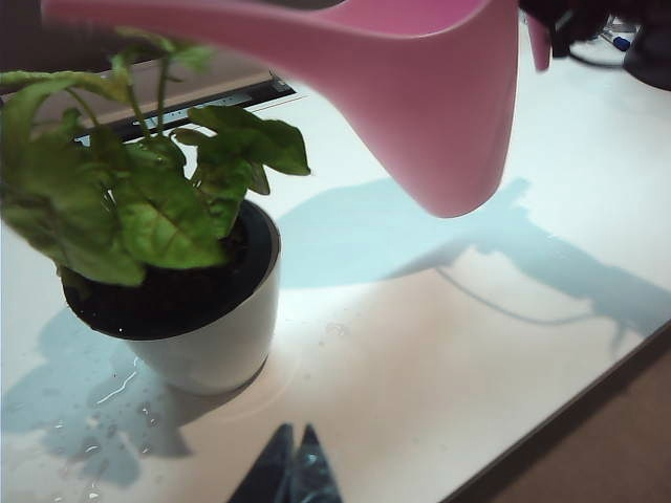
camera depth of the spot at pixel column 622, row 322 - 443 mm.
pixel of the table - column 440, row 410
